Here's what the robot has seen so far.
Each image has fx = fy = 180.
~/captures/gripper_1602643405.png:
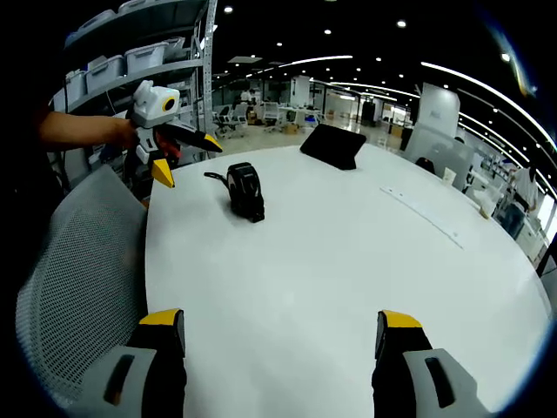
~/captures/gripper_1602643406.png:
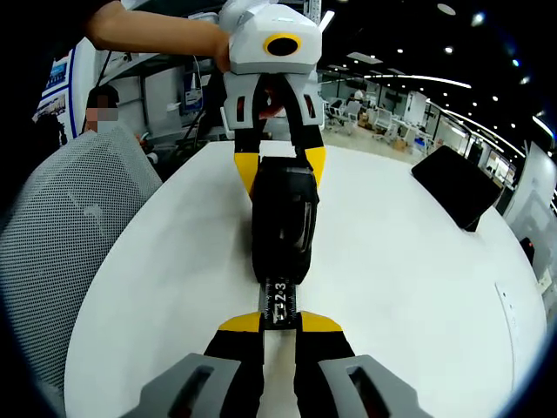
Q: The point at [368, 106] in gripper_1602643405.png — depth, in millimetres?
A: 4352 mm
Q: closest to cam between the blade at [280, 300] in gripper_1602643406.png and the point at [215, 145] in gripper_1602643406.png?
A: the blade at [280, 300] in gripper_1602643406.png
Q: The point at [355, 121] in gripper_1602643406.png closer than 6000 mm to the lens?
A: yes
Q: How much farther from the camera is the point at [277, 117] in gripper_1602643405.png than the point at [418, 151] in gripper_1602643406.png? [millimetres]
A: 866 mm
